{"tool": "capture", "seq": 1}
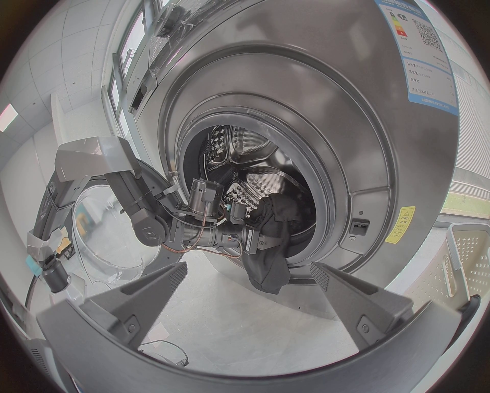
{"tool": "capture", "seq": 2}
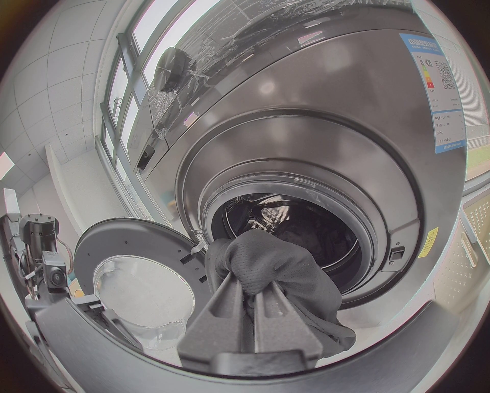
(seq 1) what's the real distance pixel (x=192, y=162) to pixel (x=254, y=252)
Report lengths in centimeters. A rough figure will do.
Approximately 23 centimetres

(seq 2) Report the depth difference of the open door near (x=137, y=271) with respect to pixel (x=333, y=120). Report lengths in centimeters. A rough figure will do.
Approximately 14 centimetres

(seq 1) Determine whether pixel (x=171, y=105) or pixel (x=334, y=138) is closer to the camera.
Pixel (x=334, y=138)

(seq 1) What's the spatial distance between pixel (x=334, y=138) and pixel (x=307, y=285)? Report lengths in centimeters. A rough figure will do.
Approximately 29 centimetres

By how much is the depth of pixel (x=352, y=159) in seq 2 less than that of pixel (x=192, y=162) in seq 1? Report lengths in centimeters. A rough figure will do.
18 centimetres

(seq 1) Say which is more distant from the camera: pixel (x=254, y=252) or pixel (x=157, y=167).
Pixel (x=157, y=167)

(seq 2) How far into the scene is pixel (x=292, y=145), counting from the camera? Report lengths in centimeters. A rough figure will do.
Approximately 12 centimetres

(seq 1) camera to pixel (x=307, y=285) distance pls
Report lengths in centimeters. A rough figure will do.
Approximately 24 centimetres

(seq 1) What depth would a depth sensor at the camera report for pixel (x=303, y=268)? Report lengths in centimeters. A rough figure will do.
Approximately 23 centimetres

